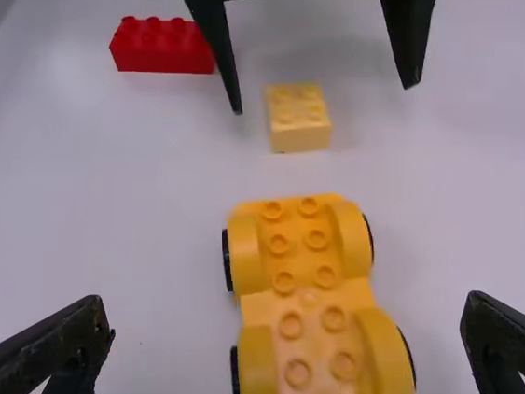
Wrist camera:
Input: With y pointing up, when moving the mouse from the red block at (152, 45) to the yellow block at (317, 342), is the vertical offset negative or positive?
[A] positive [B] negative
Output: [B]
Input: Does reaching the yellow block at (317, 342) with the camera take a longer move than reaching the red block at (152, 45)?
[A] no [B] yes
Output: [A]
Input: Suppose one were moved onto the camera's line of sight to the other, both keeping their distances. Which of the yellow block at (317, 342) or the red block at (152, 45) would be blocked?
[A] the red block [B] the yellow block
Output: [A]
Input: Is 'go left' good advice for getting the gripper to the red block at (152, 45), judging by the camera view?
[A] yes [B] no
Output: [A]
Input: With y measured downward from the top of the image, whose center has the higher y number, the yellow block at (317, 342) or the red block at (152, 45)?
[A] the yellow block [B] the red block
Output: [A]
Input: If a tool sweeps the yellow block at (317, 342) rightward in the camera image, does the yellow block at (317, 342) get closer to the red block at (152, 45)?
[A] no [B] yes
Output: [A]
